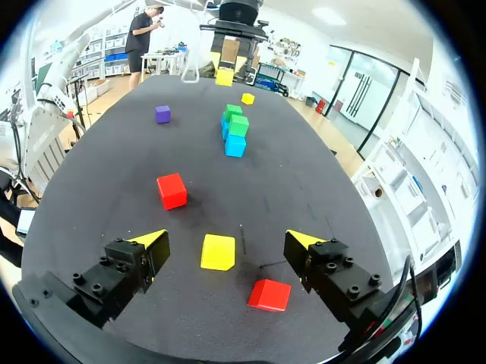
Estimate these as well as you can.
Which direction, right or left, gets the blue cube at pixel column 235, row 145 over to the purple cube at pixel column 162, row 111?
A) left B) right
A) left
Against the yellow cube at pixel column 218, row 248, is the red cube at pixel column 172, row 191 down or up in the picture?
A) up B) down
A) up
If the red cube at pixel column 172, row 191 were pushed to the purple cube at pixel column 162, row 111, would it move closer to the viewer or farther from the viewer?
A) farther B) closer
A) farther
